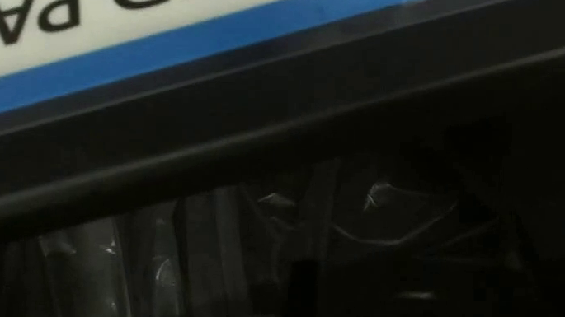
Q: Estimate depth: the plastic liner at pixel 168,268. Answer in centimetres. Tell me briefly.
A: 52.3 cm or so.
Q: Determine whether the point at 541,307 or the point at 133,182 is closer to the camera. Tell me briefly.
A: The point at 133,182, it seems.
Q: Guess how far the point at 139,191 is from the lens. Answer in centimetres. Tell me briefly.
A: Close to 14.6 cm.
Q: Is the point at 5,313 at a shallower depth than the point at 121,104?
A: no
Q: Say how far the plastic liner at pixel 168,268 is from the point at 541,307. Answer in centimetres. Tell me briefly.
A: Estimated: 31.1 cm.
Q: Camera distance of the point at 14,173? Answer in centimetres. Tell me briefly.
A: The point at 14,173 sits about 14.7 cm away.
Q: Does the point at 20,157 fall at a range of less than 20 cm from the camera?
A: yes
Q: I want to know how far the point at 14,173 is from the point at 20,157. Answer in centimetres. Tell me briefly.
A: approx 0.4 cm
